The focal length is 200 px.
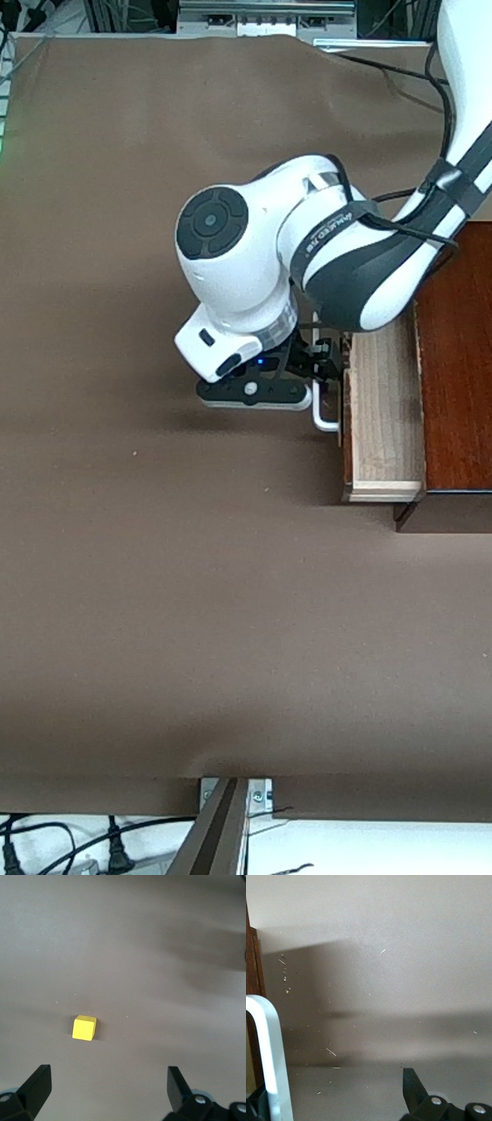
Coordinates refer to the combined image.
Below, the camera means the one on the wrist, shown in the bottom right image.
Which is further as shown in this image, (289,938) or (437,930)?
(289,938)

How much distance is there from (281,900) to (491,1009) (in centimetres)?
29.5

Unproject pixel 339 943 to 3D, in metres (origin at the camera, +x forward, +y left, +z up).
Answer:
(0.252, 0.037, 0.069)

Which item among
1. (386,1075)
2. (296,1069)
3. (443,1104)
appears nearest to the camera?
(443,1104)

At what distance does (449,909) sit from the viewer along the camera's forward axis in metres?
0.226

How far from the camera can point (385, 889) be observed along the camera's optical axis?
23.6 centimetres

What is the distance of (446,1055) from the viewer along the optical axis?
0.242 metres

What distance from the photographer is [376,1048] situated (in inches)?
10.12

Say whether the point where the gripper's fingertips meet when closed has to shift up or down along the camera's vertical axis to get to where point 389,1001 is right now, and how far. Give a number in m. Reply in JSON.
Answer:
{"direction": "up", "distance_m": 0.059}

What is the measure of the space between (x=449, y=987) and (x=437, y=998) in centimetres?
1.8

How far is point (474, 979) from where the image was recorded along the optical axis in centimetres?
22.8

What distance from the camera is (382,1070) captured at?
0.259 meters

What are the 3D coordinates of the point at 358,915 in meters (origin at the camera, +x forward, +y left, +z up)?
(0.244, 0.013, 0.101)

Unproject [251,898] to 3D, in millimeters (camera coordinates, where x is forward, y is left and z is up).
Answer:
(268, 164, 139)

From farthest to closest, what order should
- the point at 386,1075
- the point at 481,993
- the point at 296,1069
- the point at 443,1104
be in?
the point at 296,1069 > the point at 386,1075 > the point at 481,993 > the point at 443,1104

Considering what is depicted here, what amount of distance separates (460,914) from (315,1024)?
0.724ft

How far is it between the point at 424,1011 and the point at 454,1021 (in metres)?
0.037

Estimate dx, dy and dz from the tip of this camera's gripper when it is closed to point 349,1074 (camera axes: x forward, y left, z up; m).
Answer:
(0.105, 0.007, -0.039)

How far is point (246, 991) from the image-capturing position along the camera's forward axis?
0.147 m

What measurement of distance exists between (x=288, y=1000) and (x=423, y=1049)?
7.48 inches

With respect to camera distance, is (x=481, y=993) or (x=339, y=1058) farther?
(x=339, y=1058)

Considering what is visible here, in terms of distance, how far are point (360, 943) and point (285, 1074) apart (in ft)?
0.581

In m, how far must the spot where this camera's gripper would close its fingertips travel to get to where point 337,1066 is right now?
0.113

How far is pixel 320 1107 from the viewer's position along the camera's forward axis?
0.920 ft

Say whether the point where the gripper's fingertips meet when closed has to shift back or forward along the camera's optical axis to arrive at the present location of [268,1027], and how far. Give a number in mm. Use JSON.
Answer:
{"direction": "back", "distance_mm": 56}

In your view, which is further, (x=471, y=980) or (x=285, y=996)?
(x=285, y=996)

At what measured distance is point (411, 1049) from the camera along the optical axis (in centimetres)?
24.9
